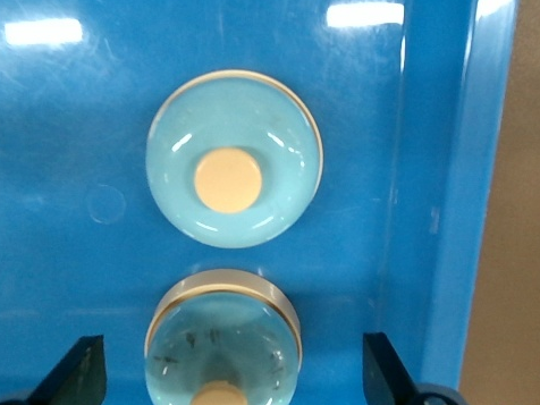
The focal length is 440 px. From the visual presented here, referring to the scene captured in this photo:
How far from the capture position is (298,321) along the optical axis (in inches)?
7.39

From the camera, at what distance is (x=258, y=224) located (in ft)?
0.462

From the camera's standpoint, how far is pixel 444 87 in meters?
0.142

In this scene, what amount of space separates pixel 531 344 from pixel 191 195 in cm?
16.7

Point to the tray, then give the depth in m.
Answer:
(11, 193), 0.173 m

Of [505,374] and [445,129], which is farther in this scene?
[505,374]

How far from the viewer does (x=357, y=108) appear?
165 millimetres

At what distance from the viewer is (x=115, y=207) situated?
175mm

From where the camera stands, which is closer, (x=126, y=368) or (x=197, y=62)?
(x=197, y=62)

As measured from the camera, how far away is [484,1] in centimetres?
12.8

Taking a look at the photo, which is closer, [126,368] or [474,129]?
[474,129]

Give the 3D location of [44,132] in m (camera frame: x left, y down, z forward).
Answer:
(0.087, -0.027, 0.166)

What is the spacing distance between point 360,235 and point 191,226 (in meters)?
0.072

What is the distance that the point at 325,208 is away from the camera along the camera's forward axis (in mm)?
176

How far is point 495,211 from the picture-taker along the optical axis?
180 millimetres

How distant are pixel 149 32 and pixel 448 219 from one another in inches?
4.89

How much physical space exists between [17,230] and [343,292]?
0.137m

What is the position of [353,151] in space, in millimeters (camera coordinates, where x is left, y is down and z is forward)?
(-32, -20, 169)
